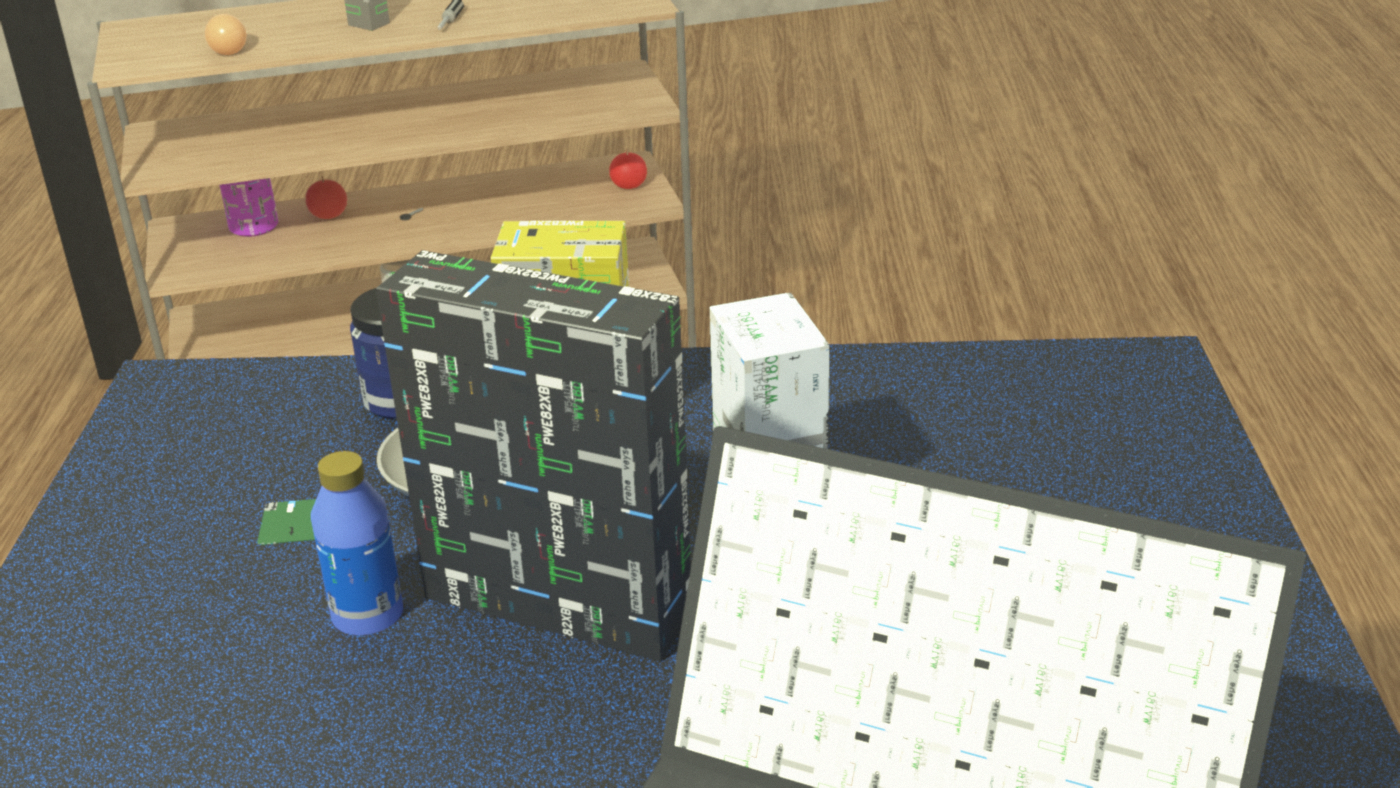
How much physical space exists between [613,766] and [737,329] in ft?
1.105

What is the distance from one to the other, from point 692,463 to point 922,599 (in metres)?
0.395

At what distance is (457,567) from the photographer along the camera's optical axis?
114.2 cm

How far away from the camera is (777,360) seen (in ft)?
3.772

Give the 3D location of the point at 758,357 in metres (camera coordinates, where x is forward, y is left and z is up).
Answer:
(1.144, -0.042, 0.026)

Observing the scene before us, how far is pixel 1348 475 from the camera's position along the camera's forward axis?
2.742 meters

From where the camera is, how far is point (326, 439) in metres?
1.358

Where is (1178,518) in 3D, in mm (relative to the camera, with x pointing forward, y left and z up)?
(1228, -371, -96)

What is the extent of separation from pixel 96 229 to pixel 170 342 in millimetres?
591

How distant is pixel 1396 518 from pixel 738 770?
1.993 meters

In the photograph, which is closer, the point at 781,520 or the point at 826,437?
the point at 781,520

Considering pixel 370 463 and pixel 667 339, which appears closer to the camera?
pixel 667 339

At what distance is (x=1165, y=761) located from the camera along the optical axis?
0.900 meters

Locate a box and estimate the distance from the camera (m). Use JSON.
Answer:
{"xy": [543, 447], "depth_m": 1.047}

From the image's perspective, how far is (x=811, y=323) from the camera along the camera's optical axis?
118.2cm

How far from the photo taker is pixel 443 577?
1.154 metres

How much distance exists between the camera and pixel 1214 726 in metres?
0.889

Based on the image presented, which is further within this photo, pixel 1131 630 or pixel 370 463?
pixel 370 463
